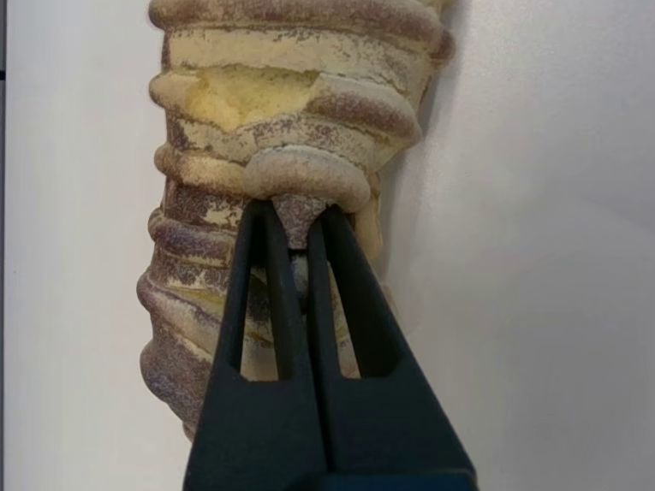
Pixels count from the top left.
Operator: Between point (x=566, y=215) and the long bread located at (x=288, y=89), what's the distance (inches)? Just the number.
Robot: 2.9
Operator: Depth estimate for the long bread located at (x=288, y=89), please. Measure in inches. Just the number.
Robot: 4.2
Operator: Does the gap between the lens and point (x=378, y=122) exceed 10 inches?
Robot: nope
Operator: ok so point (x=566, y=215) and point (x=98, y=405), which one is further away from the camera in this shot
Robot: point (x=98, y=405)
Operator: Point (x=648, y=38) is how far from the camera (inches)? Just the number.
Robot: 4.9
Operator: Of point (x=639, y=153) and point (x=92, y=80), which one is farther from the camera?
Robot: point (x=92, y=80)
Operator: How far does the camera sit from point (x=367, y=286) (inches)? Just the number.
Robot: 3.7
